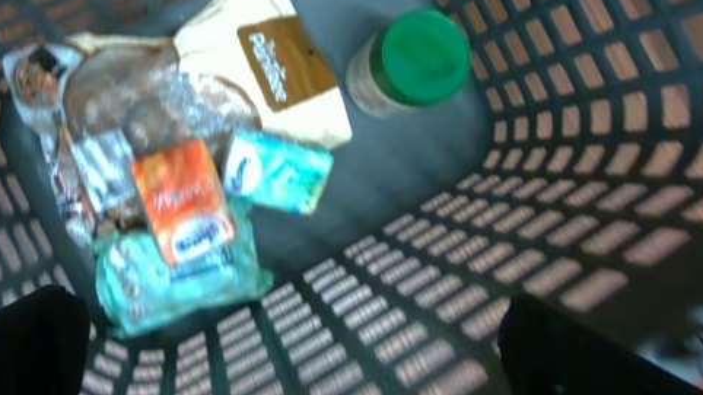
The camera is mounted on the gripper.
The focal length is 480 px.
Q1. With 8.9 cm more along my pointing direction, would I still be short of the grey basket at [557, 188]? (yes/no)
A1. Yes

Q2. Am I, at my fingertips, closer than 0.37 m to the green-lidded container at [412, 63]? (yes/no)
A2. Yes

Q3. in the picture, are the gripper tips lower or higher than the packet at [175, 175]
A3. In the picture, the gripper tips appear lower than the packet at [175, 175].

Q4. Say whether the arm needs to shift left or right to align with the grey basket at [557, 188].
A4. Hmm, right.

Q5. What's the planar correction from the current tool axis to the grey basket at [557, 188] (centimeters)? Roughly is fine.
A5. Go 17 cm right and 8 cm down.

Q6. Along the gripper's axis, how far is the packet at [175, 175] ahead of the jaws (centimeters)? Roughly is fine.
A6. Estimated 21 cm.

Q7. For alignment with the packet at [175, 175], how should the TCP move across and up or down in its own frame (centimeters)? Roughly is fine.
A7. The gripper should go 8 cm left and 9 cm down.

